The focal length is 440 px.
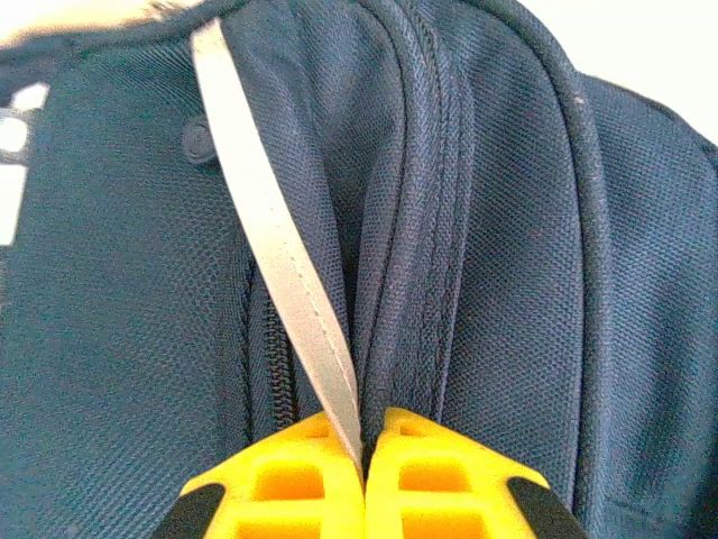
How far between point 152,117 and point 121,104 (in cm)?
1.2

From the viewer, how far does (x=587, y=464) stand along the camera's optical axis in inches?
3.58

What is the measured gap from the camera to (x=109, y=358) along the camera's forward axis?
0.110 m

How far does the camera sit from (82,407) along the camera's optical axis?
107 millimetres

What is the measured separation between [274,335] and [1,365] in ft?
0.254

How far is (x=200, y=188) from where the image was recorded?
0.112 meters

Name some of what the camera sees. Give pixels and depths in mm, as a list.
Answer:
- pale woven strap (275, 258): 82 mm

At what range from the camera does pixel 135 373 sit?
0.107 m

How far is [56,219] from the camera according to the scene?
0.121m

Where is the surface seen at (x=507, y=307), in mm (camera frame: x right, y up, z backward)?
(32, -8, -95)

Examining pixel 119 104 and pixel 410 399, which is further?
pixel 119 104

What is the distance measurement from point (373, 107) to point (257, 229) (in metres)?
0.039

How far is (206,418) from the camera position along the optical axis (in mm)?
103

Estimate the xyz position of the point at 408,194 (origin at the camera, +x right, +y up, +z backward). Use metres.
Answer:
(0.010, 0.015, -0.088)

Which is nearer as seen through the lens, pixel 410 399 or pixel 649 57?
pixel 410 399

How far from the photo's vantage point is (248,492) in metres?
0.062

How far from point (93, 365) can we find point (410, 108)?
0.322 ft

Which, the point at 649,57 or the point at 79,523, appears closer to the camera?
the point at 79,523
